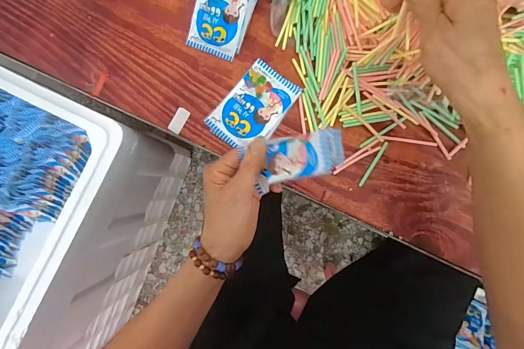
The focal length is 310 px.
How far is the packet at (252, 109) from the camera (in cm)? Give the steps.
Opposite edges: (282, 76), (225, 142)
Physical size ~ 10.8 cm
Size in the image = sqrt((282 - 225)**2 + (142 - 76)**2) = 87 px
Distance from the camera = focal length * physical size / size in the image = 310 * 10.8 / 87 = 38.5 cm
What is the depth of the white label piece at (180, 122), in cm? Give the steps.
Opposite edges: (185, 109), (172, 132)
Physical size ~ 3.5 cm
Size in the image = sqrt((185 - 172)**2 + (132 - 109)**2) = 26 px
Distance from the camera = focal length * physical size / size in the image = 310 * 3.5 / 26 = 41.7 cm
